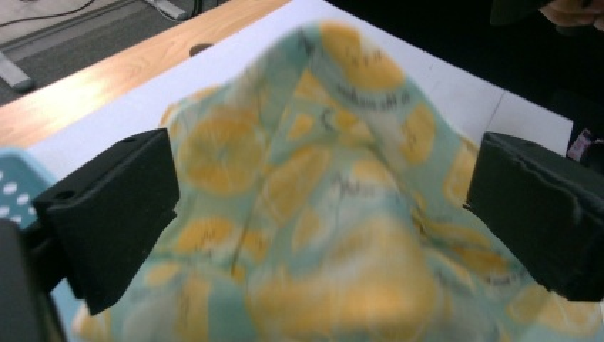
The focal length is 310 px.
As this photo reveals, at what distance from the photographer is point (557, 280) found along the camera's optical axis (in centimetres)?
6.5

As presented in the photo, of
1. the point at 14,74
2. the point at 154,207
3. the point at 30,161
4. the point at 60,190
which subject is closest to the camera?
the point at 60,190

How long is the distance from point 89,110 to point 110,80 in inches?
2.32

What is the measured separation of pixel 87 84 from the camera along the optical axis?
408mm

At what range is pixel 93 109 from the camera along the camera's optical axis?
386 mm

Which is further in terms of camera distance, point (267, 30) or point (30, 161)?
point (267, 30)

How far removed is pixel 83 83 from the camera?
1.340 feet

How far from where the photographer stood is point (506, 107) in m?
0.47

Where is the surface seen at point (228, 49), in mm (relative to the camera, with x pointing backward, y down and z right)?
(-454, -180, -108)

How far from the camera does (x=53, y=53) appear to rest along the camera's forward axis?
1274 mm

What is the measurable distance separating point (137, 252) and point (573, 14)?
1.390 feet

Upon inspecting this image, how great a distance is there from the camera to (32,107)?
0.38 meters

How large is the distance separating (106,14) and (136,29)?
180mm

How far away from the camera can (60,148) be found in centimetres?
32.3

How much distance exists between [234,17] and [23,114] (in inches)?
13.62

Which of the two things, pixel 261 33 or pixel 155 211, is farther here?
pixel 261 33

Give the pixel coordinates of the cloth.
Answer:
(321,207)

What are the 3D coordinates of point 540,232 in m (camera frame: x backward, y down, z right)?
(-0.068, 0.014, 0.053)
